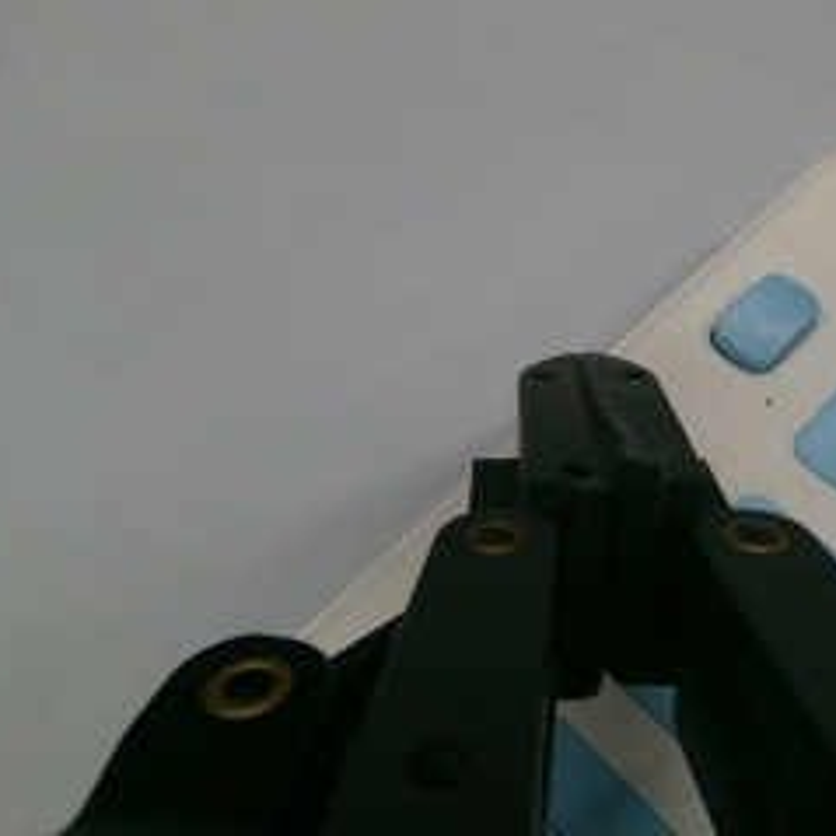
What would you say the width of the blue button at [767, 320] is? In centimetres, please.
1.1 cm

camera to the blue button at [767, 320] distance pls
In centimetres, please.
12.0 cm

